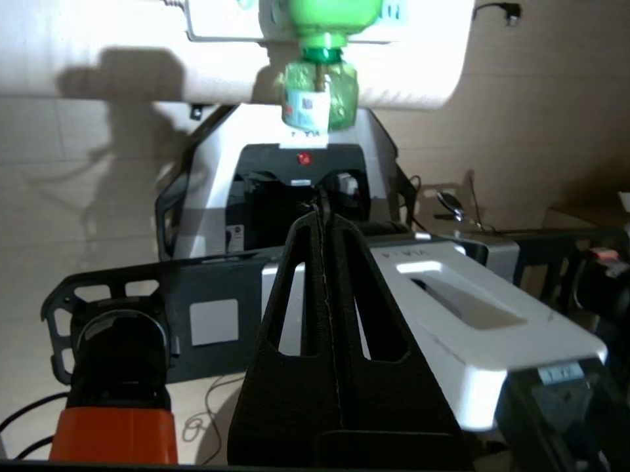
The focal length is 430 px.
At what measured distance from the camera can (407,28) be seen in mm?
292

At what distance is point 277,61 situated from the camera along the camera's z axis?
11.58 inches

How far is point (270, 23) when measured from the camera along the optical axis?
10.55 inches

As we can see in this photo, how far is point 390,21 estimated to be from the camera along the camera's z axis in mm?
281

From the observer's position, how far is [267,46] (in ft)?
0.95

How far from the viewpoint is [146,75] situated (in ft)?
0.92

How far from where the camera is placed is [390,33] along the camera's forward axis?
28.8cm

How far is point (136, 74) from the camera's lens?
277 mm
